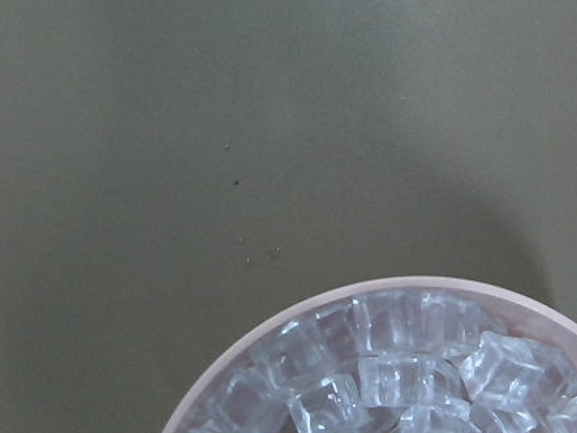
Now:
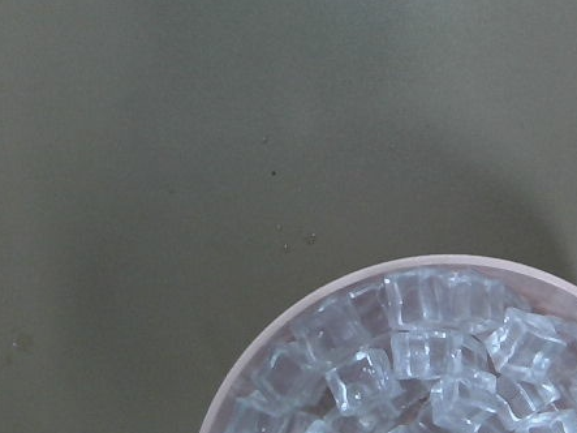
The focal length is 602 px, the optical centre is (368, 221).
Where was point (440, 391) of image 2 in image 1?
[411, 419]
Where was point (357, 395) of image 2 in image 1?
[321, 425]
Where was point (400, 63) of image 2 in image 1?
[372, 68]
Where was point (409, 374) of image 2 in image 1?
[378, 402]
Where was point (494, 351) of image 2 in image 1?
[468, 377]
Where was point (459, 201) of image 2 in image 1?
[432, 215]
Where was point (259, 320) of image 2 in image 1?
[218, 339]
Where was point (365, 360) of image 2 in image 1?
[330, 387]
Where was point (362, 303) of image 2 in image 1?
[328, 325]
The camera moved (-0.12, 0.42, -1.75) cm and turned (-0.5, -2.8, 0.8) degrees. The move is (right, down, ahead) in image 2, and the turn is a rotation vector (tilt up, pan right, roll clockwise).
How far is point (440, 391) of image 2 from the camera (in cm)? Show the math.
Same point in image 1: (411, 419)
Lens distortion: small
Corrected for the turn = (411, 419) rotated by (0.5, 2.8, -0.8) degrees = (443, 413)
Parallax in y = 413 − 391 = 22 px
Pixels from centre = 413 − 221 = 192 px
Depth = (focal length × move down − pixels from centre × move ahead) / parallax = (602 × 0.42 − 192 × (-1.75)) / 22 = (252.84 − (-336)) / 22 = 588.84 / 22 = 26.8 cm
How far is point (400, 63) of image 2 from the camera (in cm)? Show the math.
Same point in image 1: (372, 68)
Lens distortion: small
Corrected for the turn = (372, 68) rotated by (0.5, 2.8, -0.8) degrees = (399, 62)
Parallax in x = 399 − 400 = -1 px, too small to triangulate
Depth ≈ 31.8 cm
